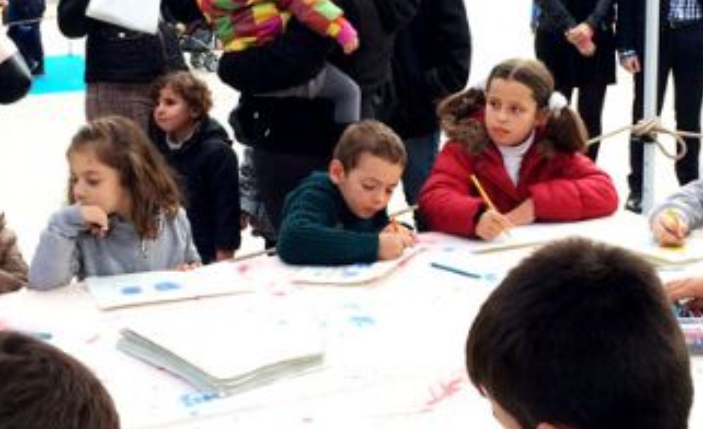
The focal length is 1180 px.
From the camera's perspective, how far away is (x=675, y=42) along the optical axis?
5.11m

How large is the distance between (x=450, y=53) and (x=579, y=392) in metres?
3.04

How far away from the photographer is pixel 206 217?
352 cm

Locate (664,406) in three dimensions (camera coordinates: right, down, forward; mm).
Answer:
(298, 182, 1107)

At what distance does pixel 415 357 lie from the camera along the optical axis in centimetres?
202

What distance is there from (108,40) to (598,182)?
1.63 meters

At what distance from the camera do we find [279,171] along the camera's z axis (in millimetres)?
3409

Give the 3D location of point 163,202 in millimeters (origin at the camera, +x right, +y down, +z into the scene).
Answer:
(-428, -27, 2721)

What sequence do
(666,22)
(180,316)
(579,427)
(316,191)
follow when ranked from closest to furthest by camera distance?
(579,427)
(180,316)
(316,191)
(666,22)

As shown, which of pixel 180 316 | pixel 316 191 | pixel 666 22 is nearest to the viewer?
pixel 180 316

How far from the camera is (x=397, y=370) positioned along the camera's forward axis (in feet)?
6.44

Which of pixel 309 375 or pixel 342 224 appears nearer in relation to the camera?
pixel 309 375

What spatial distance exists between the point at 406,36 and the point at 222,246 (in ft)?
3.47

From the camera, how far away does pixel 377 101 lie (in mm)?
3784

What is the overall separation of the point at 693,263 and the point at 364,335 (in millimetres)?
793

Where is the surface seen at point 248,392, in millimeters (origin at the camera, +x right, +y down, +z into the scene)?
(-163, 285, 1892)

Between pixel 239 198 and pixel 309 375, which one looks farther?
pixel 239 198

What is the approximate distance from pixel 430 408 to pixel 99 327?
0.73 m

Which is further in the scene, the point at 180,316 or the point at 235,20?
the point at 235,20

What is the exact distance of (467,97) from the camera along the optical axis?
3.05 meters

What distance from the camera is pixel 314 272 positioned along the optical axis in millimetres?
2547

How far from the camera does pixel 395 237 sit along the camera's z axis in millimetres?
2639

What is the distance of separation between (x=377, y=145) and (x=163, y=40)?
4.24ft
